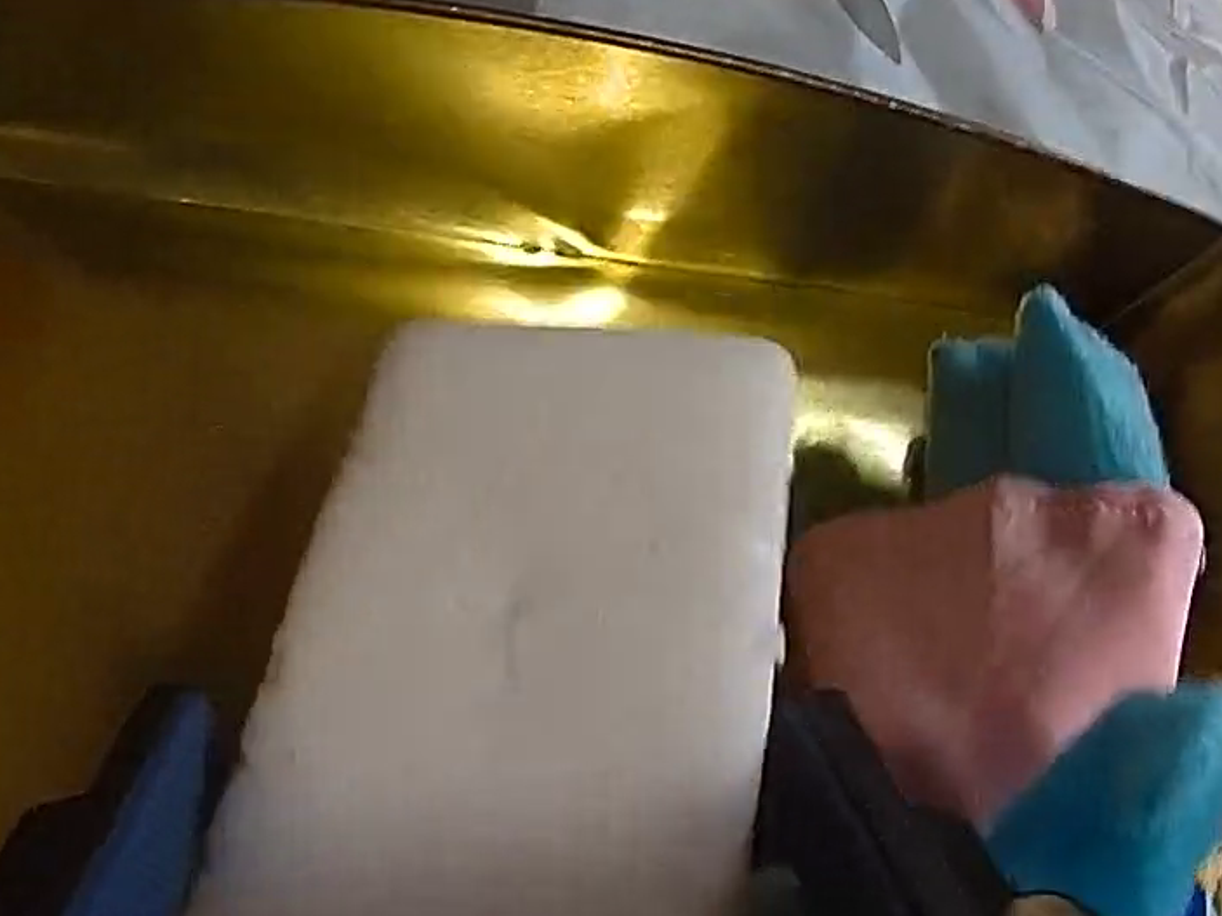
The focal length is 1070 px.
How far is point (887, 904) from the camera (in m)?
0.076
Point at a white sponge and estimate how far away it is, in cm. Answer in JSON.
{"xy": [484, 817], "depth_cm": 10.1}
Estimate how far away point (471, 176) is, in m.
0.169
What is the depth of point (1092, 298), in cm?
19.4
